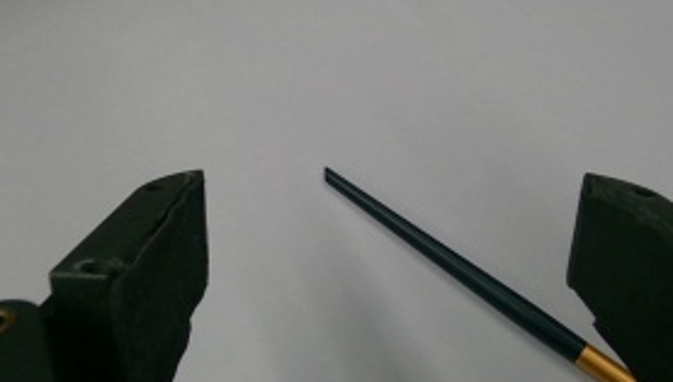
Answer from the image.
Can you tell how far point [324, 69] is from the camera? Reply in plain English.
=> About 0.244 m.
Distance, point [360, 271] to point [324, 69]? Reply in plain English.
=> roughly 0.104 m
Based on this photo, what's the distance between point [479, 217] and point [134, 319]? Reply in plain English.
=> It's about 0.146 m.
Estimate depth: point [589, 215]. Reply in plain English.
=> 0.092 m.
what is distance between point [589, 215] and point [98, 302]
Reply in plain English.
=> About 0.078 m, straight-line.
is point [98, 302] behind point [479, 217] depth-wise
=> Nope
